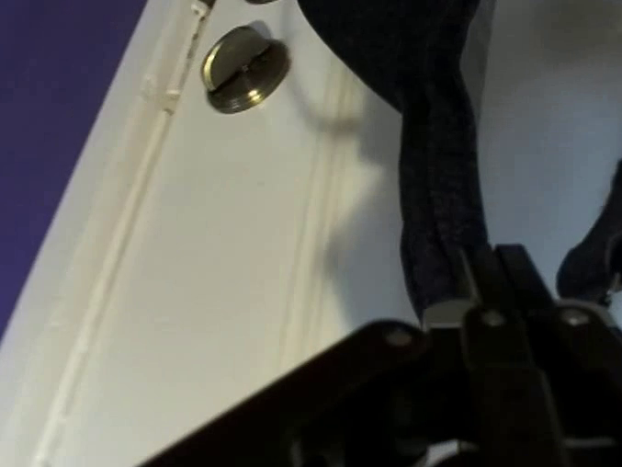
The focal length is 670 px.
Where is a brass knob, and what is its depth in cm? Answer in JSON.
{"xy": [246, 60], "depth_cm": 44.4}
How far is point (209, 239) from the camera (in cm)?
38.4
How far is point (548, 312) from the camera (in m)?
0.131
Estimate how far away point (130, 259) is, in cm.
40.4
